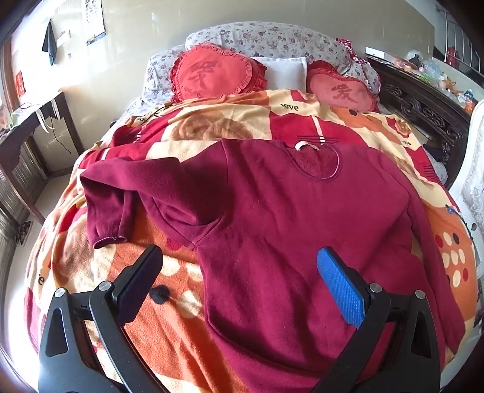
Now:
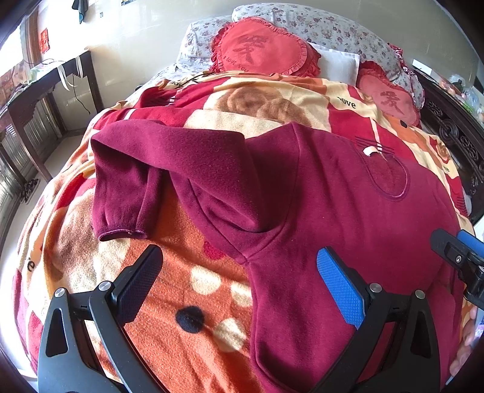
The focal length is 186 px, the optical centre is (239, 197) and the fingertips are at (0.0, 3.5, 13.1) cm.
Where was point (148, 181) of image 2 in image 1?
[124, 202]
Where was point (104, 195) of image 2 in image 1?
[94, 216]
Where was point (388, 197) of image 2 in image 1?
[317, 180]
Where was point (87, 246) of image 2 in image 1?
[85, 255]
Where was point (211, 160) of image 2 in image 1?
[156, 179]
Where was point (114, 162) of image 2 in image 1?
[99, 192]
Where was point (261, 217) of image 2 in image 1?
[199, 213]
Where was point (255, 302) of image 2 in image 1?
[203, 275]
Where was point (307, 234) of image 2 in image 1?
[243, 222]
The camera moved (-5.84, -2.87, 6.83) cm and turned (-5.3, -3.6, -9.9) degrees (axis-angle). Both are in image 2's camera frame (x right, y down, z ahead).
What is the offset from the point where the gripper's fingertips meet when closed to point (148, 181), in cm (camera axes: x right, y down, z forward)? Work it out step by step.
Match in image 1: (124, 202)
Lens distortion: too large to triangulate
Estimated depth ≈ 21.0 cm
Right of the camera ≈ -11.2 cm
Down from the camera ≈ -2.0 cm
From the fingertips = (right, down, depth) - fingertips = (-11.2, -2.0, 21.0) - (0.0, 3.5, 13.1) = (-11.2, -5.5, 7.9) cm
Is that point where the fingertips would close? no
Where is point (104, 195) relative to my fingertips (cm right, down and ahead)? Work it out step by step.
Match in image 1: (94, 216)
Lens distortion: noticeable, but triangulation still works here
Without the rotation = (94, 216) rotated by (5.3, 3.6, 9.9) degrees = (112, 175)
Parallax in y = 175 - 195 = -20 px
Pixels from centre = 175 - 197 = -22 px
Depth = (focal length · move down - pixels from centre · move ahead) / parallax = (186 · (-2.87) - (-22) · 6.83) / (-20) = (-533.82 - (-150.26)) / (-20) = -383.56 / (-20) = 19.2 cm
Right of the camera ≈ -17.2 cm
Down from the camera ≈ -0.3 cm
From the fingertips = (right, down, depth) - fingertips = (-17.2, -0.3, 19.2) - (0.0, 3.5, 13.1) = (-17.2, -3.8, 6.1) cm
Is that point where the fingertips would close? no
